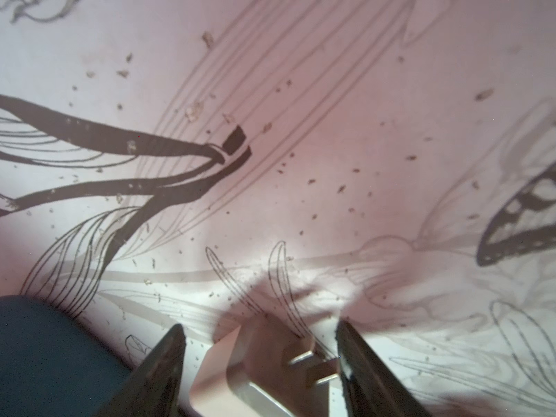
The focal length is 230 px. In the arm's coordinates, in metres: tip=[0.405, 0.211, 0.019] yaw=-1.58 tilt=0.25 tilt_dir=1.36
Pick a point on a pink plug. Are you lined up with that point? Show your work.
Pink plug: at (258, 364)
Where the gripper would land: (262, 339)
Gap right in the image: about 0.000 m
Gap up in the image: about -0.001 m
Image right, in the arm's axes = (cos(yaw), sin(yaw)) = (cos(-1.58), sin(-1.58)) = (-0.009, -1.000)
Image up, in the arm's axes = (-sin(yaw), cos(yaw)) = (1.000, -0.009)
Move = gap right * image right + gap up * image up = 0.000 * (-0.009, -1.000) + (-0.001) * (1.000, -0.009) = (-0.001, 0.000) m
New position = tip + move = (0.405, 0.211) + (-0.001, 0.000) = (0.404, 0.211) m
Distance to move = sqrt((-0.001)^2 + 0.000^2) = 0.001 m
Lined up (within 0.02 m)? 0.001 < 0.02, so yes
